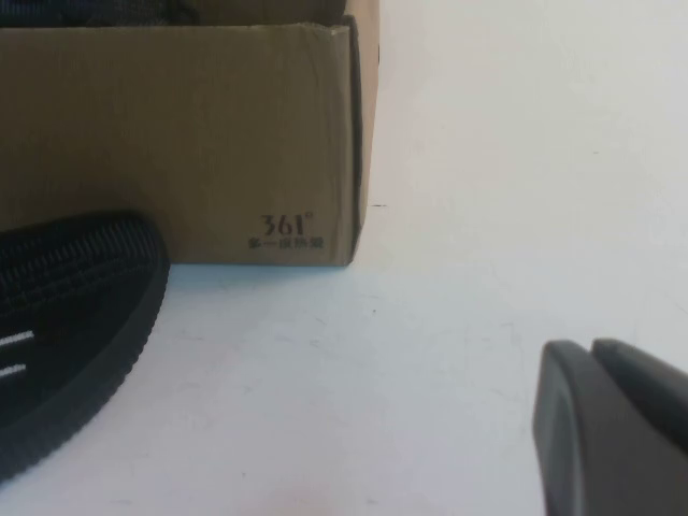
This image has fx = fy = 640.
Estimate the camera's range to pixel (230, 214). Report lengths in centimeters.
Approx. 31.4 centimeters.
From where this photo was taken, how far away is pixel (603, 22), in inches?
Approx. 22.3 inches.
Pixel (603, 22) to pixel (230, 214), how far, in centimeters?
Approx. 42.4 centimeters.
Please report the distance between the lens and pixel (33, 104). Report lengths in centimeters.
Approx. 27.7 centimeters.
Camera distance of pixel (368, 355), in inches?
Approx. 11.5 inches.
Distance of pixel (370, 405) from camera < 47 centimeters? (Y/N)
Y.
